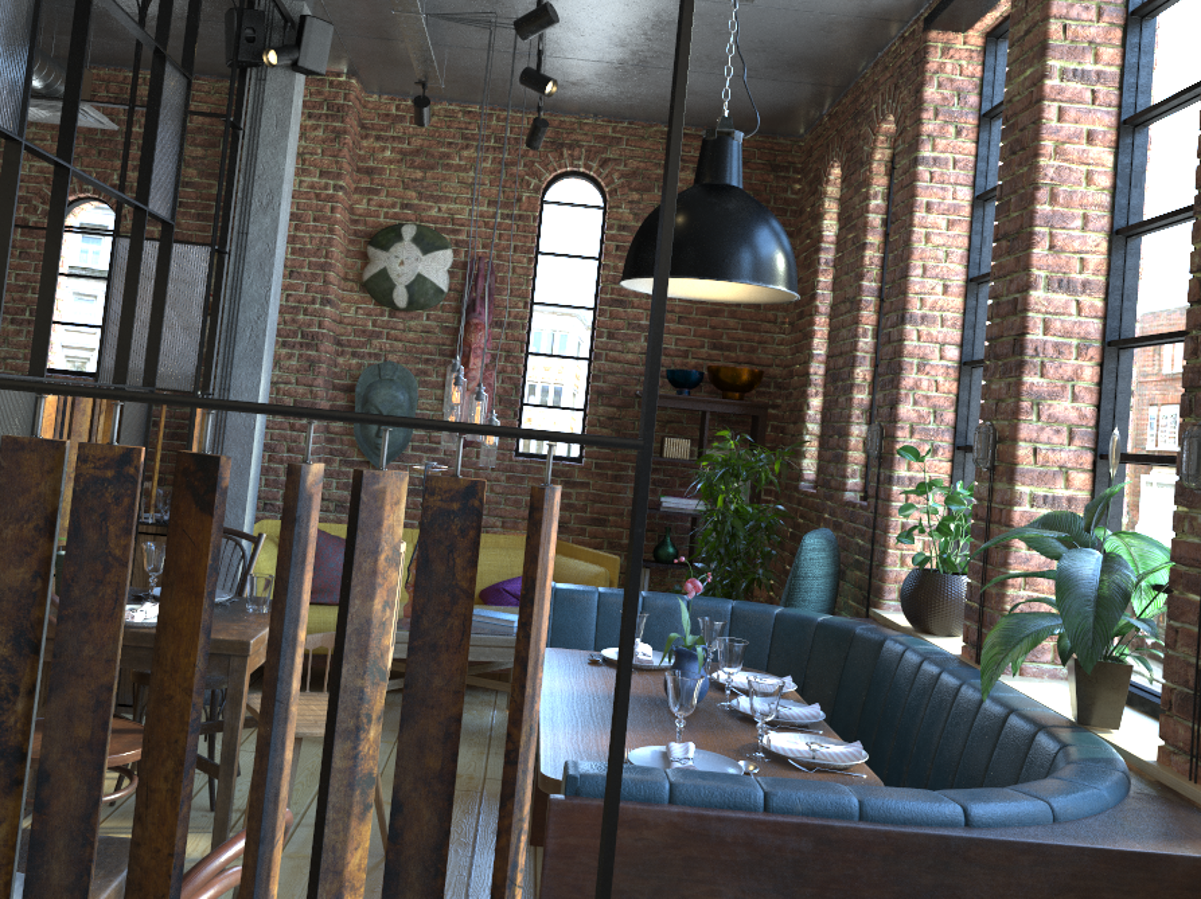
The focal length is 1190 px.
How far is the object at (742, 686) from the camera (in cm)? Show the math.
Edges: (711, 681), (793, 681)
True size ~ 26.1 cm
Apparent size = 793 - 711 = 82 px
Distance = focal length * true size / apparent size = 1190 * 26.1 / 82 = 378.8 cm
